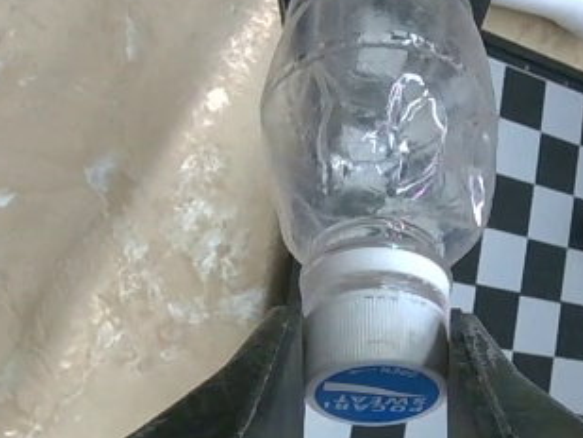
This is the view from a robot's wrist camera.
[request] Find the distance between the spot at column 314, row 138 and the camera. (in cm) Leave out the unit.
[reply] 15.9
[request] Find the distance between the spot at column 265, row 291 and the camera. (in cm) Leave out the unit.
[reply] 41.4
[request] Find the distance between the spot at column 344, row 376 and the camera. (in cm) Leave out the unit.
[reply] 10.7
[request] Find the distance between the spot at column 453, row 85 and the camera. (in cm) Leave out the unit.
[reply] 16.4
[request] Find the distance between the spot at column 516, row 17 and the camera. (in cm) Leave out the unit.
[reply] 48.9
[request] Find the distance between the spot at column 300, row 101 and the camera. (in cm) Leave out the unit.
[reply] 16.5
